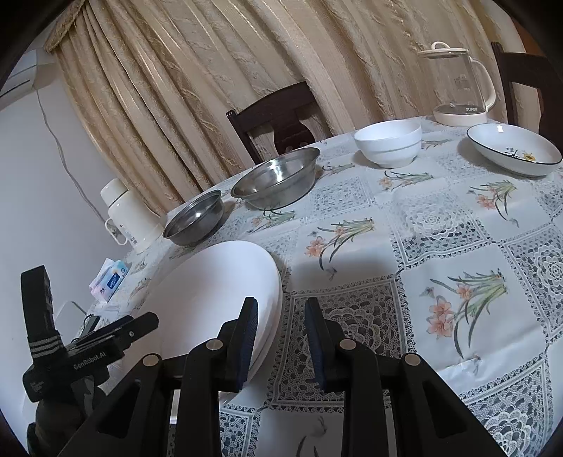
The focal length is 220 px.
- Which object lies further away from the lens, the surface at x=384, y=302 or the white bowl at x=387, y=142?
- The white bowl at x=387, y=142.
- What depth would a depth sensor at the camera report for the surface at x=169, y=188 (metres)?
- About 0.967 m.
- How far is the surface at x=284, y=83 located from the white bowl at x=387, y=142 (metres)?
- About 0.646 m.
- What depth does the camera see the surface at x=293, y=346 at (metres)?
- About 0.153 m.
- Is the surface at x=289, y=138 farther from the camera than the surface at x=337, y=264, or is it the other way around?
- The surface at x=289, y=138.
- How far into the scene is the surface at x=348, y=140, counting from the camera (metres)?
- About 0.465 m.
